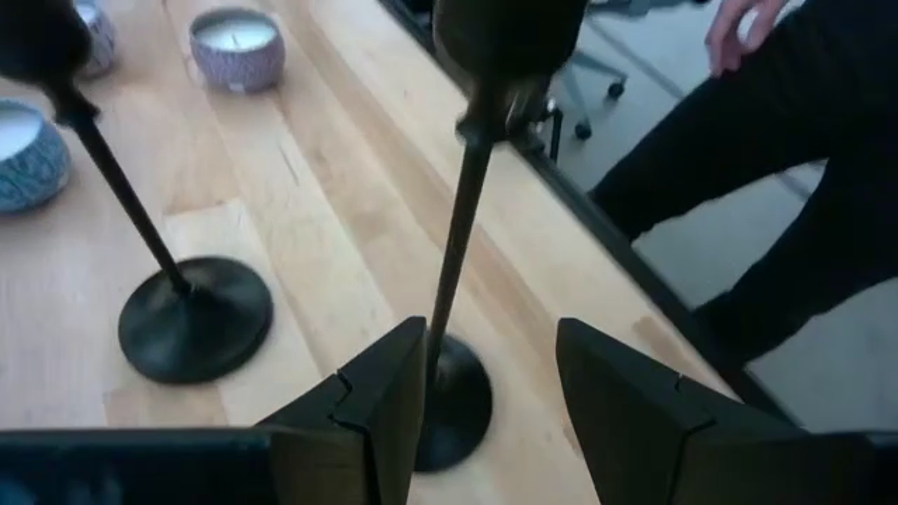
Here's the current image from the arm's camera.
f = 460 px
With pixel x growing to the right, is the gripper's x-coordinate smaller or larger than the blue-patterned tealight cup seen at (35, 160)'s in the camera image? larger
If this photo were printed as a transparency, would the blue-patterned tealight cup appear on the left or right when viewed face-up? left
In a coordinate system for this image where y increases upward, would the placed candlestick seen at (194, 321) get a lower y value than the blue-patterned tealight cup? yes
